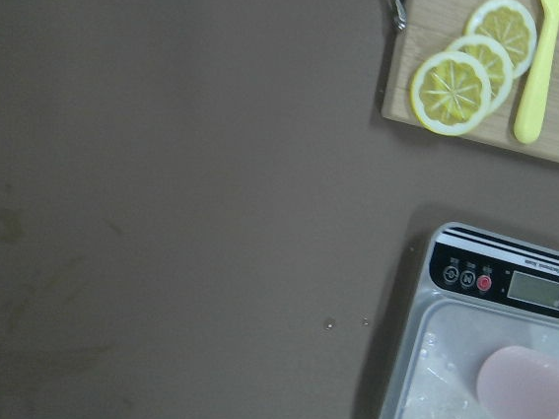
Prompt: Would you say point <103, 47> is behind point <510, 265>, depth-wise, from the camera's view? Yes or no?
Response: no

Prompt: Distance, point <107, 33> to point <215, 86>? A rough figure will do. Reply in plain English.
Response: They're about 8cm apart.

Prompt: What's the distance from my viewpoint to point <215, 86>? A rough figure will do. Reply in plain English.
Response: About 31cm.

Prompt: Between point <93, 70> and point <510, 265>, what's the distance? A rough figure will do. Reply in plain English.
Response: roughly 33cm

Prompt: Given 20cm, is point <138, 298> nearer the camera than that? Yes or no?
Response: no

Prompt: How far does point <93, 70> lie from the point of view of this shot? A rough figure will do. Reply in plain English.
Response: That's 30cm.

Prompt: What's the depth of point <107, 33> in this frame? A rough figure will do. Reply in plain English.
Response: Roughly 30cm.

